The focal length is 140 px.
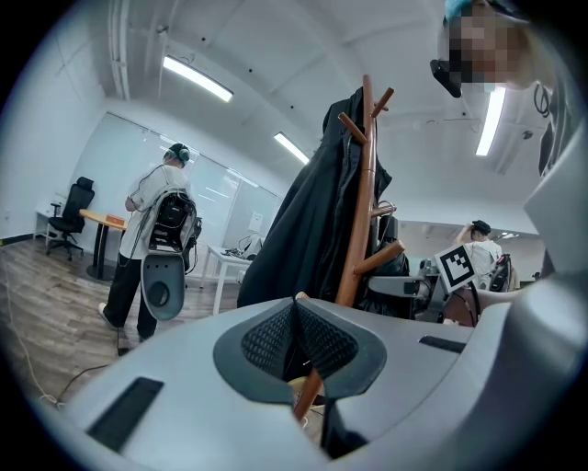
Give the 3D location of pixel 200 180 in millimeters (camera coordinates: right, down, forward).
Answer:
(-1927, -1095, 2428)

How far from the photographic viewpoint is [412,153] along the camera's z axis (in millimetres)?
2358

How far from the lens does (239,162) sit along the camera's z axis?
2.927 metres

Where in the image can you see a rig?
[151,239]

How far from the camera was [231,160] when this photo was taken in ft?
9.136

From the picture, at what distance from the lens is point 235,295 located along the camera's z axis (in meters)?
2.275

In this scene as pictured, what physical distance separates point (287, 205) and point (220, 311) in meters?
1.991

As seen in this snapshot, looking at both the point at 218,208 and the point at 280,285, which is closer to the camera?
the point at 280,285

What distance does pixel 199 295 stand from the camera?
1.845 m

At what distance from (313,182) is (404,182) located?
12.681ft

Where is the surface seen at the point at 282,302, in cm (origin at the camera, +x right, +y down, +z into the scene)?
(-0.9, 5.1, 9.8)

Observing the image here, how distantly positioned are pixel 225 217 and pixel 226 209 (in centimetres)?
18.6

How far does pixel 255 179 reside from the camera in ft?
10.770

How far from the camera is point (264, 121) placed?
254.5 cm

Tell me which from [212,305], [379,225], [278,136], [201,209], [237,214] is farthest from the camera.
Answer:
[237,214]

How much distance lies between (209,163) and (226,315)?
11.070ft

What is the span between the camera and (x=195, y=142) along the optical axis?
2181 mm

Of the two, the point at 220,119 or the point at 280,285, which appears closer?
the point at 280,285
